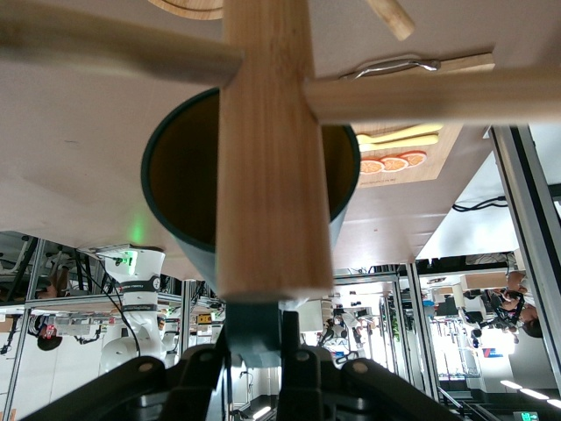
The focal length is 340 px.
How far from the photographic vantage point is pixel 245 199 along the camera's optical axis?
74 millimetres

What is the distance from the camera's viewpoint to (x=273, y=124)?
0.250ft

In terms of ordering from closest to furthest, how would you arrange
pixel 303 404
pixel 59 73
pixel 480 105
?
pixel 480 105
pixel 303 404
pixel 59 73

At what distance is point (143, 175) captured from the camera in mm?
120

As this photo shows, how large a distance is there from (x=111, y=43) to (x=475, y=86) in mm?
67

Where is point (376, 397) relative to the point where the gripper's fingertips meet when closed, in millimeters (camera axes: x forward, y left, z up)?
(-68, -37, 10)

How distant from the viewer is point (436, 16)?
345mm

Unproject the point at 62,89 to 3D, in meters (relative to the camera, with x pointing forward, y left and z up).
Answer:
(0.416, 0.273, 0.155)

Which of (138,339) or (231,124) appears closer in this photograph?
(231,124)

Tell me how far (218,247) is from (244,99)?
0.113 feet

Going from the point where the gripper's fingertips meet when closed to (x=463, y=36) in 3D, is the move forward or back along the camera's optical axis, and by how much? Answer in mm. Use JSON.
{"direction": "forward", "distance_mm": 206}

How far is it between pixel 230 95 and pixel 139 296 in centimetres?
114.0

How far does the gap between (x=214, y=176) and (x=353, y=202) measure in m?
0.702

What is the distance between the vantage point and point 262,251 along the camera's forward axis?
7.2 centimetres

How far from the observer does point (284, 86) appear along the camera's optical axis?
0.078 metres

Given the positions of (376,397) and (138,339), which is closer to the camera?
(376,397)

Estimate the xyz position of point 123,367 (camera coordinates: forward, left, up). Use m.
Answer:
(0.112, 0.053, -0.051)

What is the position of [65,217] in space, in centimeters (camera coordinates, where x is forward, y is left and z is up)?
(83.9, 54.3, -0.9)

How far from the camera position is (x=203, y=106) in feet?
0.449

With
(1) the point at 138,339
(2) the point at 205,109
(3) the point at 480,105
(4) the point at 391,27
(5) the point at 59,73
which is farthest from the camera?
(1) the point at 138,339

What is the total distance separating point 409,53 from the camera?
1.278 feet

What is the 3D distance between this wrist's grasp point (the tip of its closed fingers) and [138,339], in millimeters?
1052

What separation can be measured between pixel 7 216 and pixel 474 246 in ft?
5.232

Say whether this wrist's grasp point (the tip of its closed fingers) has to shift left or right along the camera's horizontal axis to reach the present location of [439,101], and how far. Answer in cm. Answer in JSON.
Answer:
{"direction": "right", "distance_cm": 4.1}

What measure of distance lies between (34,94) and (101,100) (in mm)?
77

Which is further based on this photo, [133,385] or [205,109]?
[205,109]

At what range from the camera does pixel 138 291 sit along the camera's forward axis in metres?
1.091
